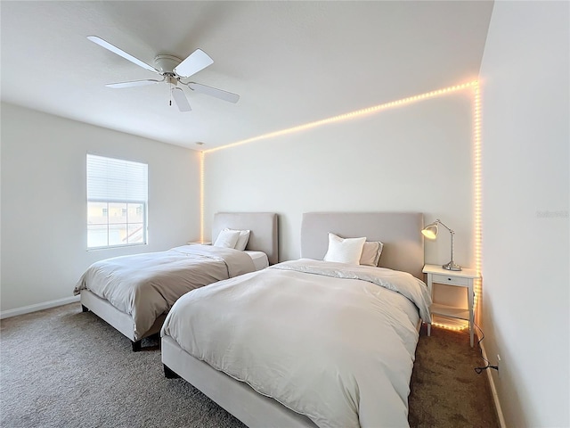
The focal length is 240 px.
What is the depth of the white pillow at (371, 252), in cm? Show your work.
Edges: (375, 241), (369, 265)
Actual size ≈ 30.0 cm
Apparent size = √((375 - 369)² + (265 - 241)²) = 25 px
Distance = focal length × actual size / apparent size = 240 × 30.0 / 25 = 288.0 cm
